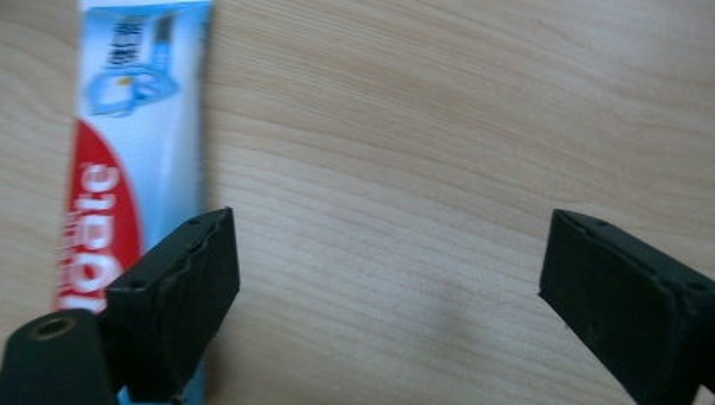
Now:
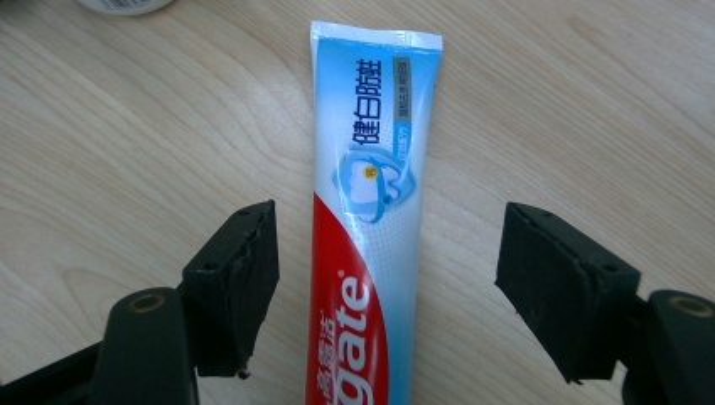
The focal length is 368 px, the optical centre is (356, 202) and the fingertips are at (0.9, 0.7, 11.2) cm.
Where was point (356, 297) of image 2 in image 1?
[100, 180]
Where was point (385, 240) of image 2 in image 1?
[135, 128]
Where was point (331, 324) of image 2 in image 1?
[72, 215]
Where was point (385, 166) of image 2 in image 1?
[140, 74]
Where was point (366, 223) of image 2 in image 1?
[113, 118]
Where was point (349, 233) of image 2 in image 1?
[96, 130]
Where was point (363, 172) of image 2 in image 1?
[116, 82]
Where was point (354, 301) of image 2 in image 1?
[98, 184]
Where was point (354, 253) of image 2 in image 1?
[99, 145]
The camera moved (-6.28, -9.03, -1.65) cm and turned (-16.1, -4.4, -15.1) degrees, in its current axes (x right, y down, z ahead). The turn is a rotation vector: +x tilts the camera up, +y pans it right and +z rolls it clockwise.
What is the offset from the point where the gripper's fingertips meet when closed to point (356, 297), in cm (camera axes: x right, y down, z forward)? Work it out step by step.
Match in image 1: (100, 180)
Lens distortion: small
Corrected for the turn = (100, 180) rotated by (16.1, 4.4, 15.1) degrees = (149, 10)
Parallax in y = 10 - 297 = -287 px
Pixels from centre = 10 - 202 = -192 px
Depth = (focal length * move down - pixels from centre * move ahead) / parallax = (368 * (-9.03) - (-192) * (-1.65)) / (-287) = (-3323.04 - 316.8) / (-287) = -3639.84 / (-287) = 12.7 cm
Right of the camera = (x - centre x) * depth / focal length = (356 - 356) * 12.7 / 368 = 0.0 cm
Down from the camera = (y - centre y) * depth / focal length = (297 - 202) * 12.7 / 368 = 3.3 cm
Offset = (right, down, depth) - fingertips = (0.0, 3.3, 12.7) - (0.9, 0.7, 11.2) = (-0.9, 2.6, 1.5) cm
Between the fingers? no
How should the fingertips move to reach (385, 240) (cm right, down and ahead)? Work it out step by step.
Match in image 1: (135, 128)
Lens distortion: small
Corrected for the turn = (135, 128) rotated by (16.1, 4.4, 15.1) degrees = (190, -41)
Parallax in y = -41 - 240 = -281 px
Pixels from centre = -41 - 202 = -243 px
Depth = (focal length * move down - pixels from centre * move ahead) / parallax = (368 * (-9.03) - (-243) * (-1.65)) / (-281) = (-3323.04 - 400.95) / (-281) = -3723.99 / (-281) = 13.3 cm
Right of the camera = (x - centre x) * depth / focal length = (385 - 356) * 13.3 / 368 = 1.0 cm
Down from the camera = (y - centre y) * depth / focal length = (240 - 202) * 13.3 / 368 = 1.4 cm
Offset = (right, down, depth) - fingertips = (1.0, 1.4, 13.3) - (0.9, 0.7, 11.2) = (0.1, 0.7, 2.1) cm
Between the fingers? no
